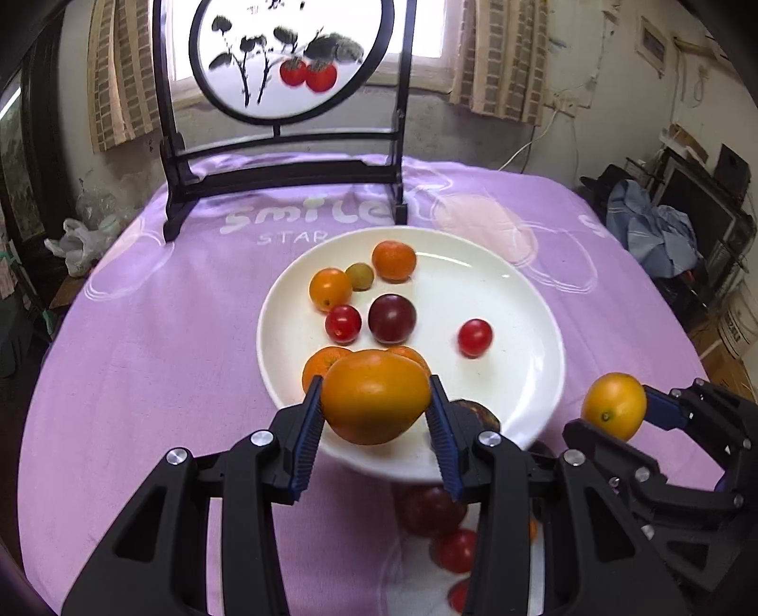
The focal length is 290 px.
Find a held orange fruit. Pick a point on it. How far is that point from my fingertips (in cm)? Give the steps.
Where the fingertips would meet: pixel (374, 388), depth ~ 13.1 cm
Held orange fruit: pixel (376, 395), depth ~ 9.6 cm
Ahead = object depth - fingertip depth = 9.6 - 13.1 = -3.5 cm
Right of the fingertips ~ 0.1 cm
Down from the fingertips ~ -0.7 cm
Distance = sqrt(ahead**2 + right**2 + down**2) = sqrt((-3.5)**2 + 0.1**2 + (-0.7)**2) = 3.6 cm
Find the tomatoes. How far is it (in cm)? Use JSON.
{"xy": [454, 549], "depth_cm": 12.3}
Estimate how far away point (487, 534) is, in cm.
4.5
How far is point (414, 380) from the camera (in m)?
0.103
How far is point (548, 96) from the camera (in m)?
0.736
